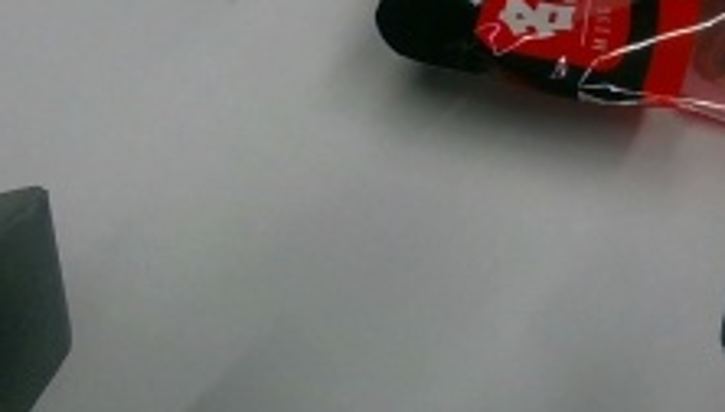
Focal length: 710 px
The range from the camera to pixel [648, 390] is 13 cm.
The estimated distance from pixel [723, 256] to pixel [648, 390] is 4 cm.
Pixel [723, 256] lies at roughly 15 cm from the camera.
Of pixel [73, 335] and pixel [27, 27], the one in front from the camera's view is pixel [73, 335].
